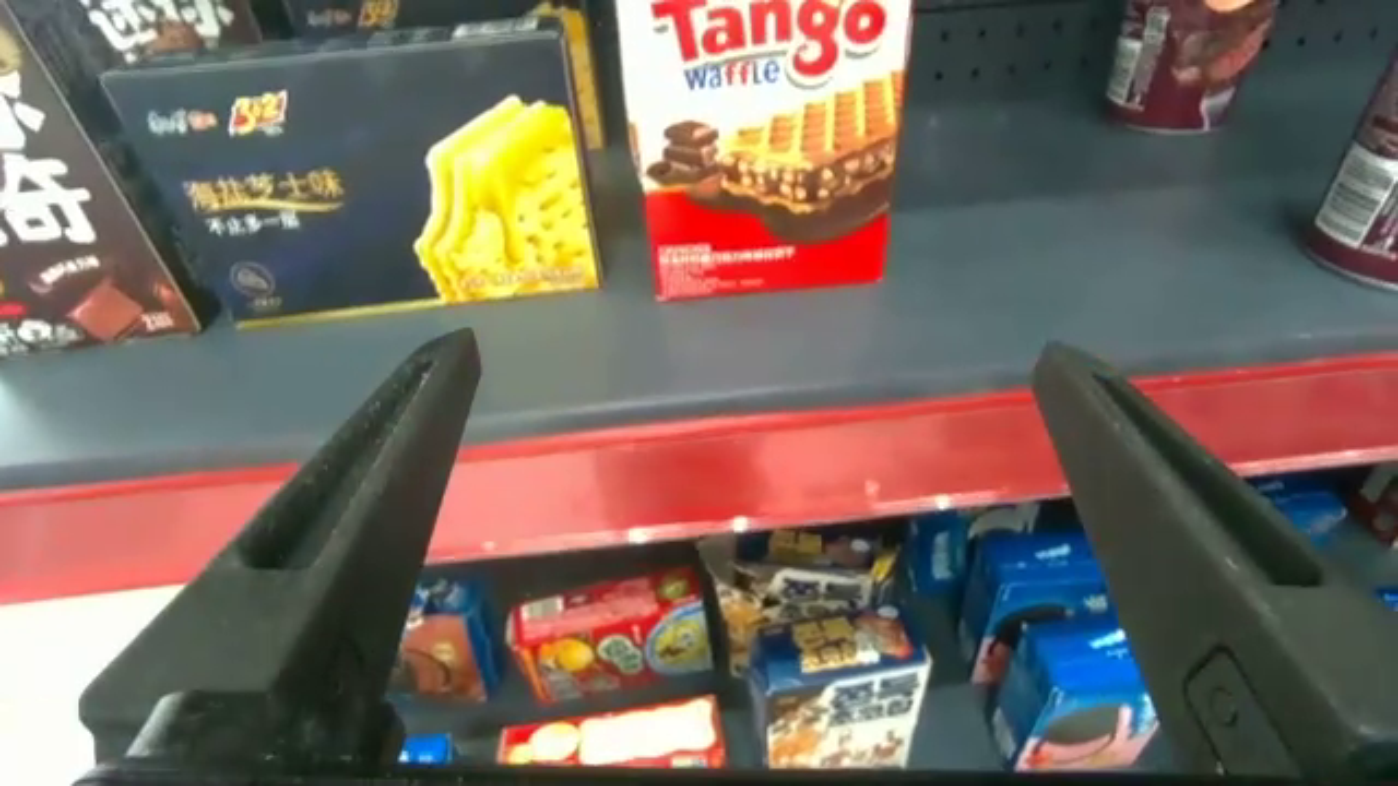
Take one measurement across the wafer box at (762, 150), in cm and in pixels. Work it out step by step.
Physical size ≈ 9.5 cm
Opposite edges: (634, 150), (896, 150)
Apparent size = 896 - 634 = 262 px
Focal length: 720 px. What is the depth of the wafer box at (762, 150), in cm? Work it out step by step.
Depth = focal length · physical size / apparent size = 720 · 9.5 / 262 = 26.1 cm
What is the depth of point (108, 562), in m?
0.26
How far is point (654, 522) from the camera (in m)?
0.26
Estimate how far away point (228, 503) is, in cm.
24.8
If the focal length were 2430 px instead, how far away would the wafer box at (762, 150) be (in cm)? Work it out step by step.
Depth = focal length · physical size / apparent size = 2430 · 9.5 / 262 = 88.1 cm
